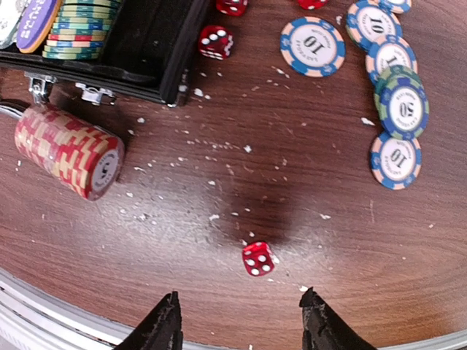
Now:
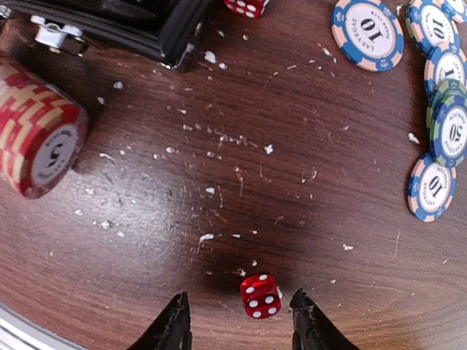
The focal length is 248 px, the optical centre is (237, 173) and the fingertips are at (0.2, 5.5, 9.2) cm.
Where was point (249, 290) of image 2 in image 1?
[247, 253]
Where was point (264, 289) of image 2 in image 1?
[257, 251]
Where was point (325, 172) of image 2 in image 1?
[293, 159]
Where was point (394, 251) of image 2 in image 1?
[371, 218]
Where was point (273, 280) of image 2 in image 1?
[267, 245]
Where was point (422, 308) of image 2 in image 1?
[419, 272]
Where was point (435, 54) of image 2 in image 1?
[372, 49]
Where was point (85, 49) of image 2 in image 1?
[114, 100]
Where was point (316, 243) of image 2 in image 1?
[297, 214]
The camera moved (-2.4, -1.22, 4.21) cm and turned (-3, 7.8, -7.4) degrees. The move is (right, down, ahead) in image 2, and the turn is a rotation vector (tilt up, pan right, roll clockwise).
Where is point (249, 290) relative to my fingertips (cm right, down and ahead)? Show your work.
Same point in image 1: (247, 253)
Lens distortion: too large to triangulate
Estimated depth ≈ 9.9 cm
Right of the camera ≈ 0.6 cm
Down from the camera ≈ 5.1 cm
From the fingertips = (right, down, depth) - fingertips = (0.6, 5.1, 9.9) - (0.2, 5.5, 9.2) = (0.4, -0.4, 0.7) cm
If I closed now, would that point be between the fingertips? maybe
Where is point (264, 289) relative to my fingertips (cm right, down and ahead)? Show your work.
Same point in image 1: (257, 251)
Lens distortion: too large to triangulate
Estimated depth ≈ 9.8 cm
Right of the camera ≈ 1.2 cm
Down from the camera ≈ 5.0 cm
From the fingertips = (right, down, depth) - fingertips = (1.2, 5.0, 9.8) - (0.2, 5.5, 9.2) = (1.0, -0.5, 0.6) cm
If I closed now, would that point be between the fingertips? maybe
